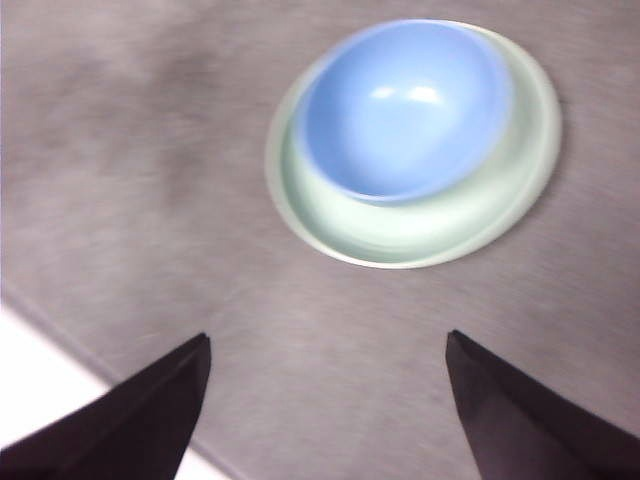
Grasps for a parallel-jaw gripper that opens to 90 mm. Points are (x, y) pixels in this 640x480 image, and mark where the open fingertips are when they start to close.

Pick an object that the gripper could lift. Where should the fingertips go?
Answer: [[441, 94], [495, 44]]

